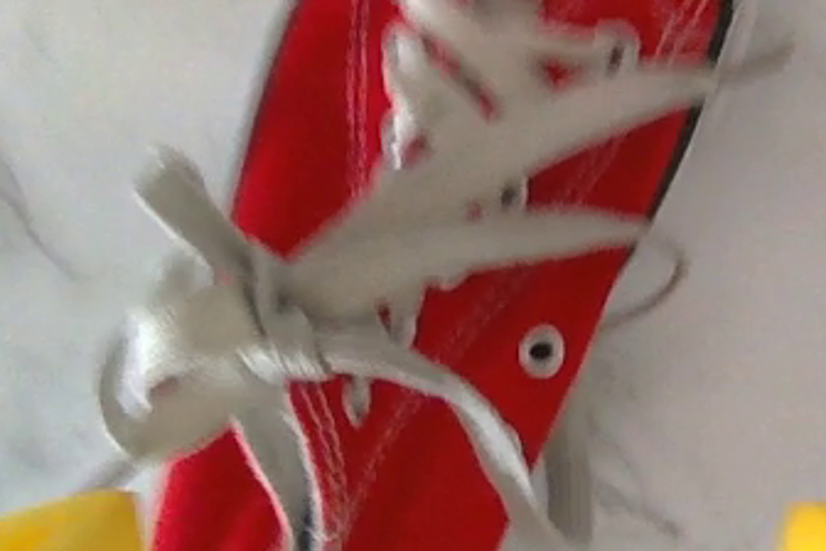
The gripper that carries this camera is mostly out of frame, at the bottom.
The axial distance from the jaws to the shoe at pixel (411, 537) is 57mm.
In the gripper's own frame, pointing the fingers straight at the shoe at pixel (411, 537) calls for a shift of 9mm left and 55mm down.
